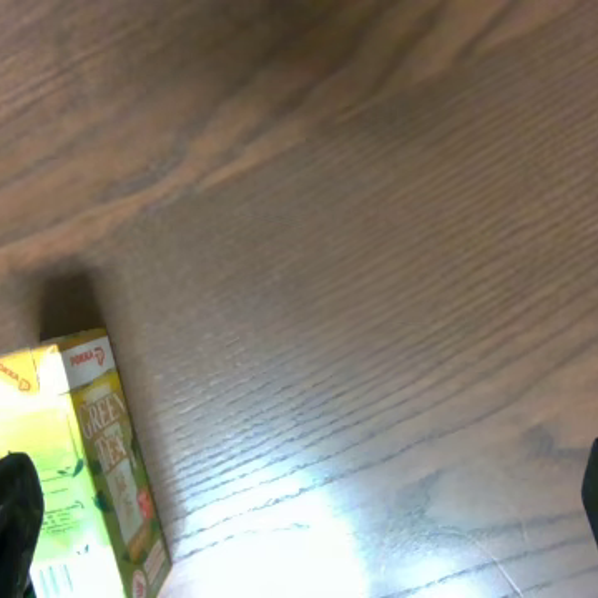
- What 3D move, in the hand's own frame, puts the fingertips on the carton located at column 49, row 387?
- Left by 10.4cm, then down by 5.5cm, then forward by 11.3cm
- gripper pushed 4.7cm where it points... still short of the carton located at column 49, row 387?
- Yep
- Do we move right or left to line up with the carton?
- Left
